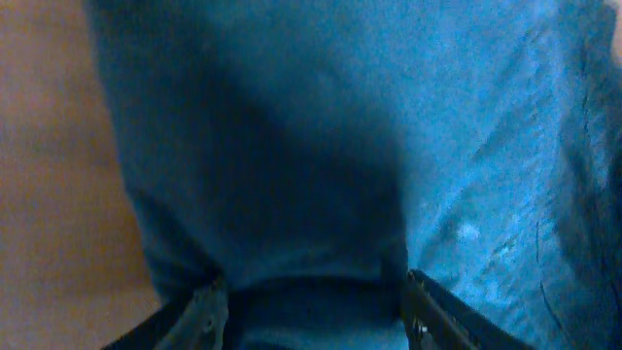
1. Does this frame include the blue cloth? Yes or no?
Yes
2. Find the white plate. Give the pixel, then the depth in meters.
I can't spot any white plate.
